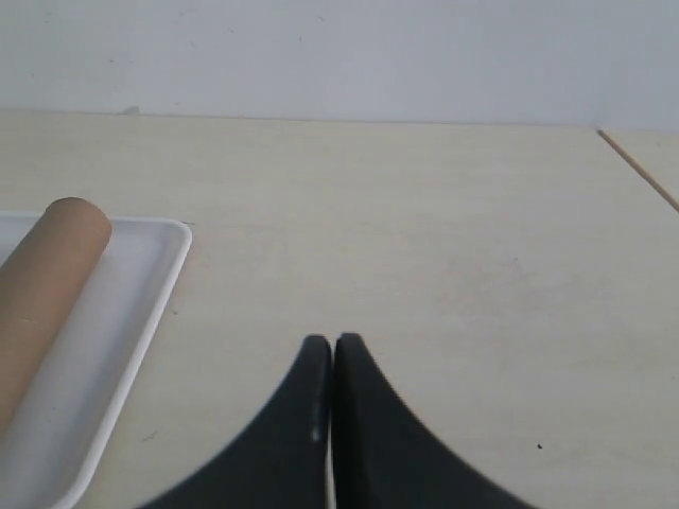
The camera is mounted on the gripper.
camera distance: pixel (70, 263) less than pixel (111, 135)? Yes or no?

Yes.

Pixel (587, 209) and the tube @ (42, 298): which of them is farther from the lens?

Pixel (587, 209).

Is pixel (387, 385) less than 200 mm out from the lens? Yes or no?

Yes.

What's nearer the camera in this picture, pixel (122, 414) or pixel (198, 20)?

Pixel (122, 414).

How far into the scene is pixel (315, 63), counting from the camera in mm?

615 mm.

